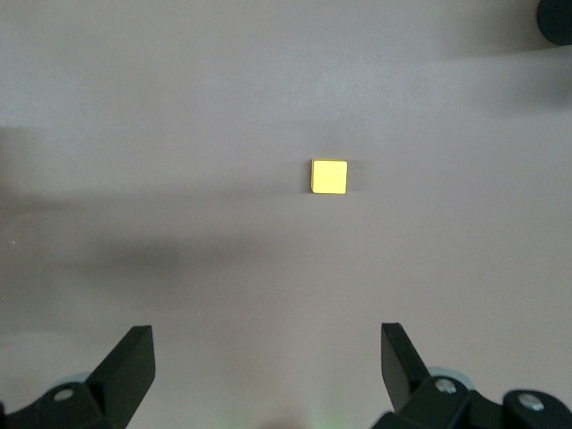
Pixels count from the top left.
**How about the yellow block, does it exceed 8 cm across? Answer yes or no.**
no

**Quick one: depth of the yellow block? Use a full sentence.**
The depth of the yellow block is 58.9 cm.

